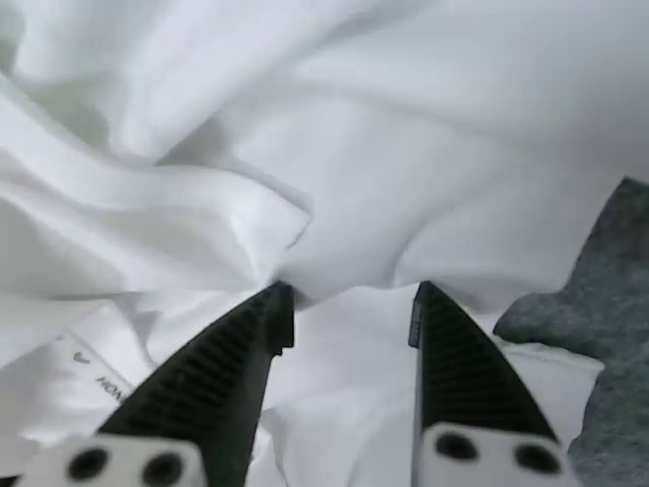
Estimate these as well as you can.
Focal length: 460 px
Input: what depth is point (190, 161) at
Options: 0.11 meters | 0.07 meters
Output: 0.11 meters
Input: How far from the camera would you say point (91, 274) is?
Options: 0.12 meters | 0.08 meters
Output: 0.12 meters
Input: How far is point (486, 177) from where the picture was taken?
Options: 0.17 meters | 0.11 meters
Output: 0.11 meters
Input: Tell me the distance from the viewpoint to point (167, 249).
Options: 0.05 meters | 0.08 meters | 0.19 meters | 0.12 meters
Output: 0.12 meters
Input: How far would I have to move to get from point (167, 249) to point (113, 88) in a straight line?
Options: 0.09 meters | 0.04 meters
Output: 0.04 meters
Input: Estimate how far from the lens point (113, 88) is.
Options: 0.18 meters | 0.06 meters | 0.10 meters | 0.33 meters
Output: 0.10 meters
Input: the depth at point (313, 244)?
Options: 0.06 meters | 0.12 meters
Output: 0.12 meters
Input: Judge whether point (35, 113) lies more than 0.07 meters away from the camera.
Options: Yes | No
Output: Yes
